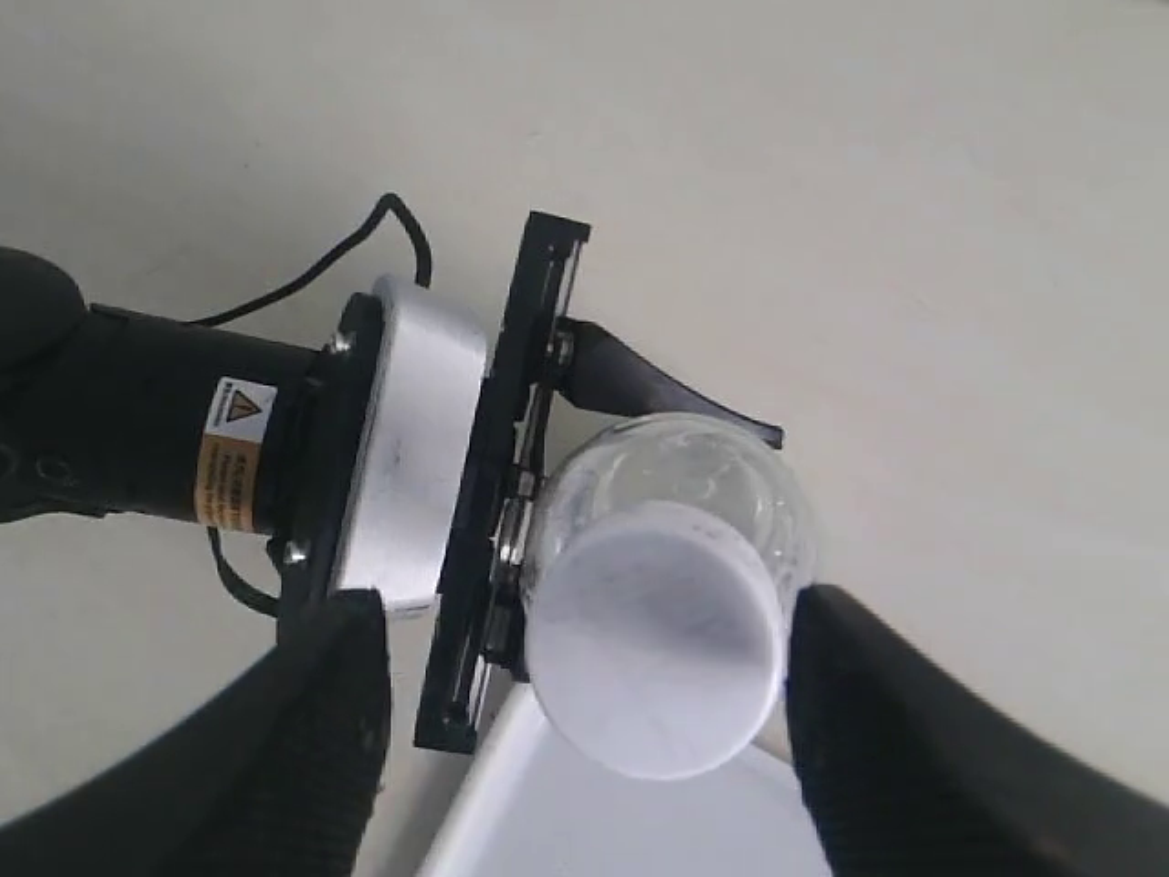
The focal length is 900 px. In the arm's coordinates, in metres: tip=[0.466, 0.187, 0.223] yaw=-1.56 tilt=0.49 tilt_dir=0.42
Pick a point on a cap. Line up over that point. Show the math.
Cap: pixel (654, 640)
Going straight down, the gripper lands at: (600, 646)
Offset right in the image ≈ 0.008 m
Offset up in the image ≈ 0.001 m
Image right, in the arm's axes = (cos(yaw), sin(yaw)) = (cos(-1.56), sin(-1.56)) = (0.011, -1.000)
Image up, in the arm's axes = (-sin(yaw), cos(yaw)) = (1.000, 0.011)
Move = offset right × image right + offset up × image up = 0.008 × (0.011, -1.000) + 0.001 × (1.000, 0.011) = (0.001, -0.008) m
Target = tip + move = (0.466, 0.187) + (0.001, -0.008) = (0.467, 0.179) m
Distance to move = √(0.001² + (-0.008)²) = 0.008 m
Already lined up (within 0.02 m)? 0.008 < 0.02, so yes
